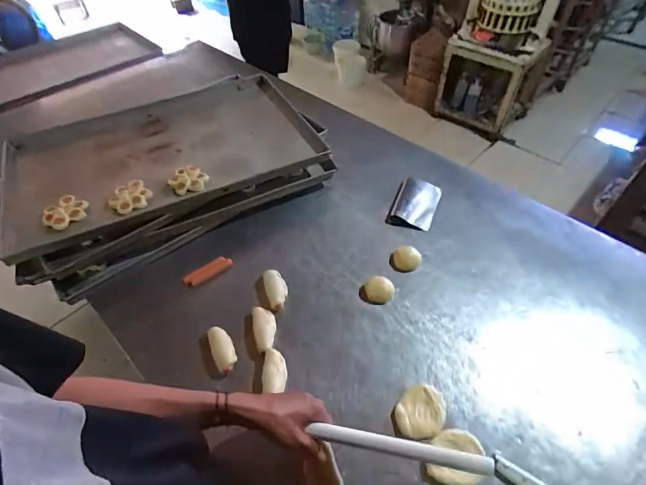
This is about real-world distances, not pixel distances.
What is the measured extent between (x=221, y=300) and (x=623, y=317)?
81.3 centimetres

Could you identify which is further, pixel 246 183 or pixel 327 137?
pixel 327 137

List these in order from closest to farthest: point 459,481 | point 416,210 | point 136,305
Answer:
point 459,481
point 136,305
point 416,210

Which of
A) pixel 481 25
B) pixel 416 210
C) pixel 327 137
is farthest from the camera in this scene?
pixel 481 25

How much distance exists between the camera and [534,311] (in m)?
0.76

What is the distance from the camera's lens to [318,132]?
1013mm

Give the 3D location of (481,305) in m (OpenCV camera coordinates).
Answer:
(0.320, 0.129, 0.772)

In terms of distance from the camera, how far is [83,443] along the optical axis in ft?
0.96

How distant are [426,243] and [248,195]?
1.407ft

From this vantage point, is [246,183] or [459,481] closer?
[459,481]

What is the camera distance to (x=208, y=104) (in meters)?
1.13

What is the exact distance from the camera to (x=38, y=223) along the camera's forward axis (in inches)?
30.32

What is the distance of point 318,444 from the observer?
531 millimetres

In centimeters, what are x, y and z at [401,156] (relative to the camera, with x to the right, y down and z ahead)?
(21.6, -23.7, 104.8)

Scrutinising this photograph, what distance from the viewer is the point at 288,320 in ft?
2.44

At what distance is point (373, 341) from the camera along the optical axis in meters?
0.72

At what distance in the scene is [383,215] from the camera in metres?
0.94

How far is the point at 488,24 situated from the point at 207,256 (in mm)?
2464

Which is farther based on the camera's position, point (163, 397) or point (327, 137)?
point (327, 137)

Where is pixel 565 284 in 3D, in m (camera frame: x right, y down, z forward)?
(0.503, 0.088, 0.795)

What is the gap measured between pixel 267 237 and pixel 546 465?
2.166 ft

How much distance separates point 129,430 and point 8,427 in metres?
0.14

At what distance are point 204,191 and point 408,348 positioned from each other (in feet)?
1.76
